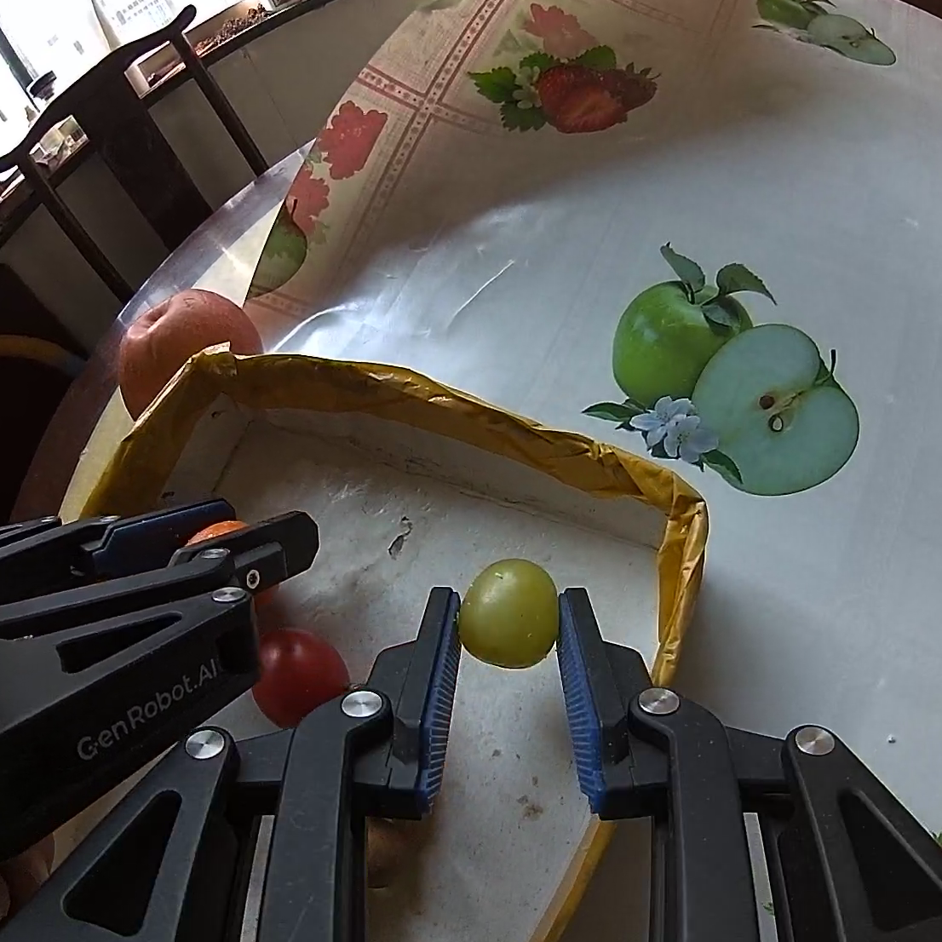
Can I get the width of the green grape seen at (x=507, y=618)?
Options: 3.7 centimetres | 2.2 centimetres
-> 2.2 centimetres
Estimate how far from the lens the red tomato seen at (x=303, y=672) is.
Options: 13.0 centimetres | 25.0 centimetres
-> 13.0 centimetres
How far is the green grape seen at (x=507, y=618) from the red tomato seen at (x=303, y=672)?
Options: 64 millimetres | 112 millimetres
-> 64 millimetres
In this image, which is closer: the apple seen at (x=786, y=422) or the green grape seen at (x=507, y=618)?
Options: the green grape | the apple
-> the green grape
